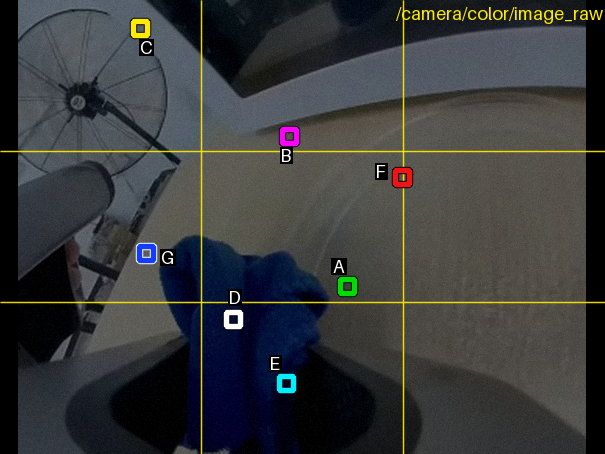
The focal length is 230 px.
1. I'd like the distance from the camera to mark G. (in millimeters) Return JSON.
{"answer_mm": 267}
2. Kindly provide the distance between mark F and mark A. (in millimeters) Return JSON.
{"answer_mm": 75}
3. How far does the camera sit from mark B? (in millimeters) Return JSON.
{"answer_mm": 228}
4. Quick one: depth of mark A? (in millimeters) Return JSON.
{"answer_mm": 131}
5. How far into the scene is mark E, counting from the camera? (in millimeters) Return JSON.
{"answer_mm": 83}
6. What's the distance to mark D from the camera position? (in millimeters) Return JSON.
{"answer_mm": 77}
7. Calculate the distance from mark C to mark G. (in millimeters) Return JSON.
{"answer_mm": 262}
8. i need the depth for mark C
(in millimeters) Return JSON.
{"answer_mm": 133}
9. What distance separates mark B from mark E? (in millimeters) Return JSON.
{"answer_mm": 210}
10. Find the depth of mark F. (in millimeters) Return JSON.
{"answer_mm": 147}
